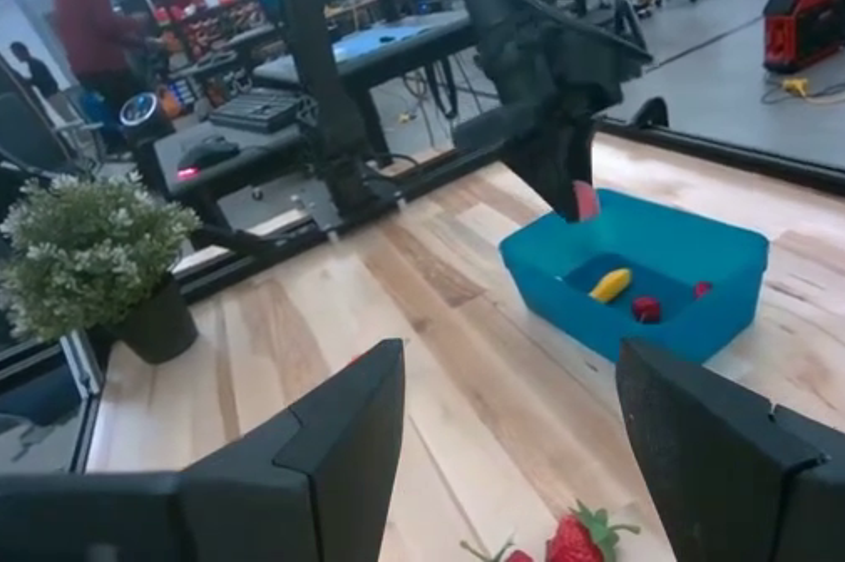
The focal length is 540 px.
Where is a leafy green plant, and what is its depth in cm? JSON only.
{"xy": [96, 236], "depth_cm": 51.4}
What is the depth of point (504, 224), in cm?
65.3
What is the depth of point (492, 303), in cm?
52.5
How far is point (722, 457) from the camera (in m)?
0.07
